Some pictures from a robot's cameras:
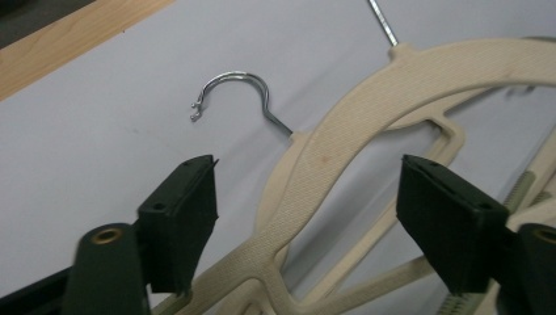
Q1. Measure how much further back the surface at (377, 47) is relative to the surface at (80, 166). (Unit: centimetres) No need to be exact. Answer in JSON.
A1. {"answer_cm": 4}

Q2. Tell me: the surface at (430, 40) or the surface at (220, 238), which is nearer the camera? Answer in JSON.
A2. {"answer": "surface at (220, 238)"}

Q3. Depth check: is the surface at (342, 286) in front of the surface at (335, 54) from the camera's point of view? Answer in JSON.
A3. {"answer": true}

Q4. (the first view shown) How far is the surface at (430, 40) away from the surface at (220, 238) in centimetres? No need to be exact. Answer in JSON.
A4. {"answer_cm": 22}

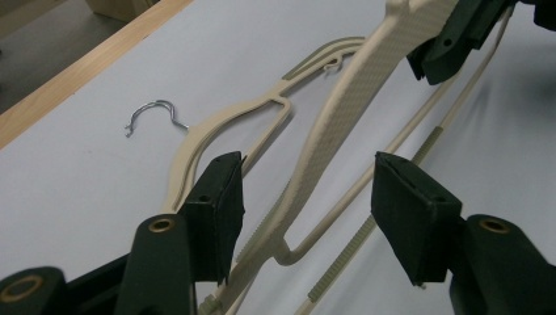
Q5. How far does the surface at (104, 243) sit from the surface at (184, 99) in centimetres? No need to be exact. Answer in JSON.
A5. {"answer_cm": 17}

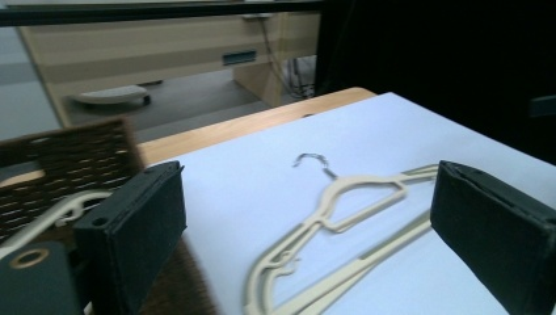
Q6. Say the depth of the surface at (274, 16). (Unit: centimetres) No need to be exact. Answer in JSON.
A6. {"answer_cm": 156}

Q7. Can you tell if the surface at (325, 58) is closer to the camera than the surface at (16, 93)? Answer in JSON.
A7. {"answer": false}

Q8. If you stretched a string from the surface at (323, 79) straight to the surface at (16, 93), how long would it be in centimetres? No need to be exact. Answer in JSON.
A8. {"answer_cm": 139}

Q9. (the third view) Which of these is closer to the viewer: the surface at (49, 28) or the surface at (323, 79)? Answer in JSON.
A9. {"answer": "surface at (49, 28)"}

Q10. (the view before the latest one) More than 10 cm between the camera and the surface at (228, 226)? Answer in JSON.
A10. {"answer": false}

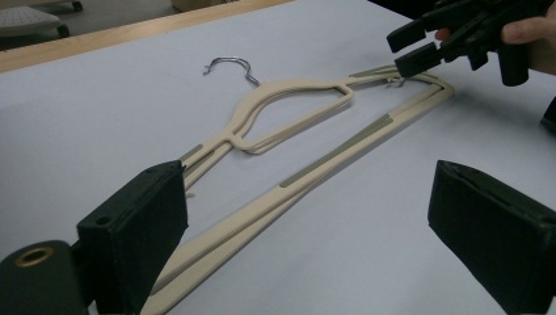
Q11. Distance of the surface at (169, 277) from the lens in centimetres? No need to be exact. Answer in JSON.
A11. {"answer_cm": 17}

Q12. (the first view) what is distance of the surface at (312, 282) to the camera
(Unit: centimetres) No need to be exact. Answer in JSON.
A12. {"answer_cm": 15}

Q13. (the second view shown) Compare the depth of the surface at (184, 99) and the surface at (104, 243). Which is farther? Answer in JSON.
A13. {"answer": "surface at (184, 99)"}

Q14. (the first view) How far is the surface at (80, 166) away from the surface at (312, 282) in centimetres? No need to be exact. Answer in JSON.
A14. {"answer_cm": 16}

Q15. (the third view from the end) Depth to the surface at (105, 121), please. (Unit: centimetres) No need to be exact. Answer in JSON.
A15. {"answer_cm": 31}

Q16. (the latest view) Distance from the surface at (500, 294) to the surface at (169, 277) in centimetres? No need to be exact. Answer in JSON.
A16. {"answer_cm": 17}

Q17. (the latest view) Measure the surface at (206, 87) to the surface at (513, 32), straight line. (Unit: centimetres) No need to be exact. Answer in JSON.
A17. {"answer_cm": 30}

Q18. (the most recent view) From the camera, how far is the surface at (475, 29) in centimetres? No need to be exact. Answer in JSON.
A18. {"answer_cm": 26}

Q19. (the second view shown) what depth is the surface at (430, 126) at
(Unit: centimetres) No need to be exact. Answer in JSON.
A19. {"answer_cm": 26}

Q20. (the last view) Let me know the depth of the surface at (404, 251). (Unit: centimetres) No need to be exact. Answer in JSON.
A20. {"answer_cm": 20}

